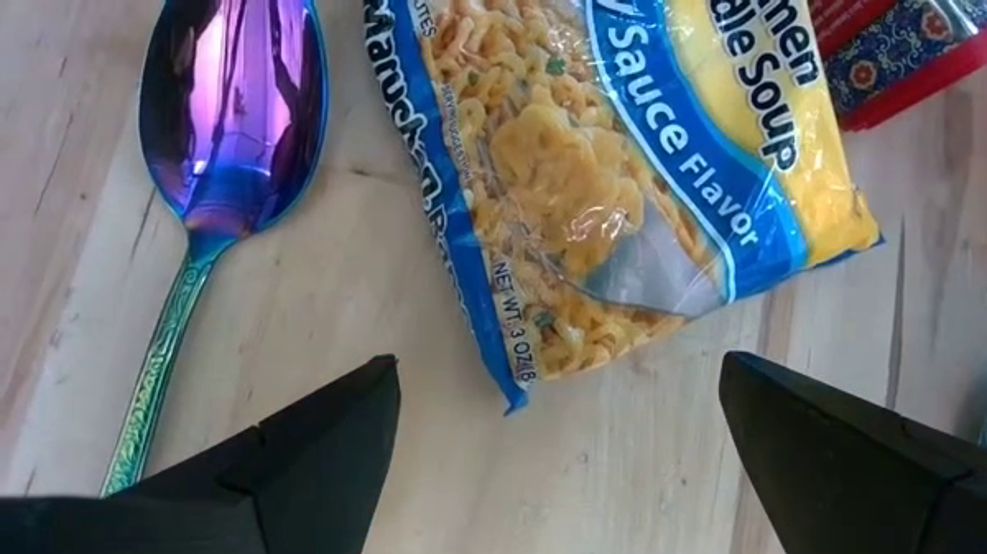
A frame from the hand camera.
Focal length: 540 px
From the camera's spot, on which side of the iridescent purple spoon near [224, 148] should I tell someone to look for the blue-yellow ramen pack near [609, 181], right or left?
right
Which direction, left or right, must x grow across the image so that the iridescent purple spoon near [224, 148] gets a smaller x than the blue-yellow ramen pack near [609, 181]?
right
